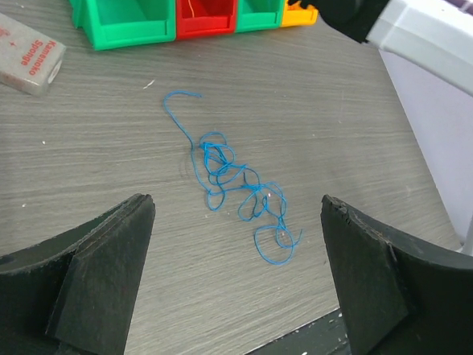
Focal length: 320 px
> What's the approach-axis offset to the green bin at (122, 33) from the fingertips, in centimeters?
31.1 centimeters
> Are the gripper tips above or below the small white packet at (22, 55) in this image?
below
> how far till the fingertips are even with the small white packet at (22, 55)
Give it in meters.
0.231 meters
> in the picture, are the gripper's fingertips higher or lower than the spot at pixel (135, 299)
higher
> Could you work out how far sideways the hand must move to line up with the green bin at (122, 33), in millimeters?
left 151 millimeters
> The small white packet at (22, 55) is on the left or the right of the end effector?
left
